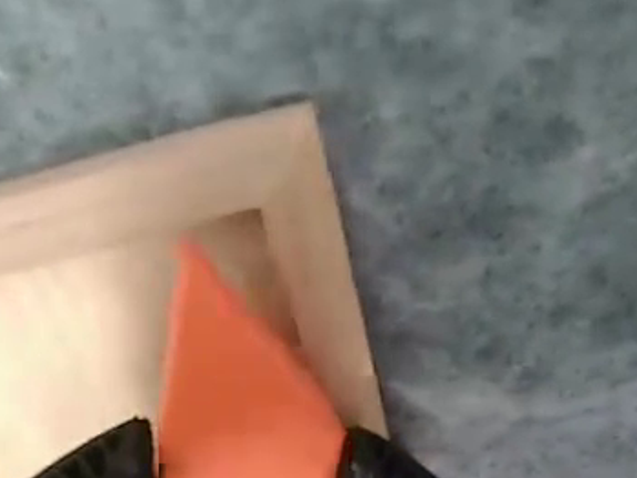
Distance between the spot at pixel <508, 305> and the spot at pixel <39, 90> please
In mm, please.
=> roughly 72 mm
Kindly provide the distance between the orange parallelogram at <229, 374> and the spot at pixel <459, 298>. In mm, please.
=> It's about 35 mm.
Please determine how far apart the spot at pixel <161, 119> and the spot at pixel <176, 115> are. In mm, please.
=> roughly 2 mm
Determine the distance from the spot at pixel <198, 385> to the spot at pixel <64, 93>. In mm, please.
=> They're about 43 mm apart.
